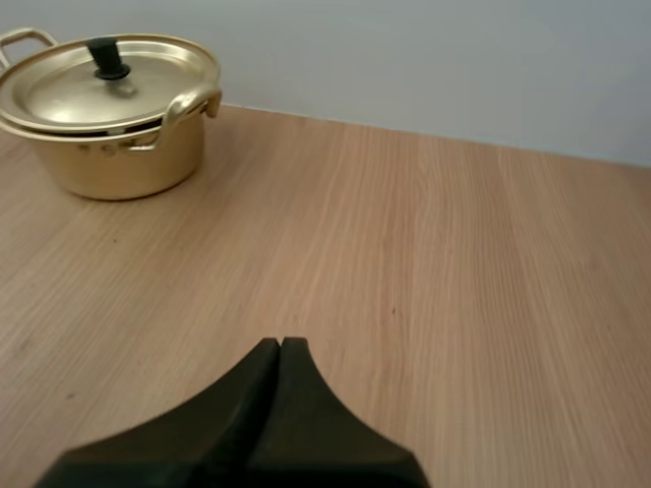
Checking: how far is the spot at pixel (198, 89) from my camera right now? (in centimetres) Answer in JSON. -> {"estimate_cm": 27.6}
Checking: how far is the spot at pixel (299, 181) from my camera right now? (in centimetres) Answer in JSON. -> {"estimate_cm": 35.5}
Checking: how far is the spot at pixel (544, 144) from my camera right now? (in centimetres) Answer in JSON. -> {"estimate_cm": 41.7}
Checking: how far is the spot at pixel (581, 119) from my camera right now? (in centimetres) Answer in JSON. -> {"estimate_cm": 39.2}
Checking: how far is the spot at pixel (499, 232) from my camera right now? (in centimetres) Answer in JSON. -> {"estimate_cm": 32.5}
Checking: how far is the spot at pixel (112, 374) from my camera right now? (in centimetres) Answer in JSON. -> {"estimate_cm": 22.1}
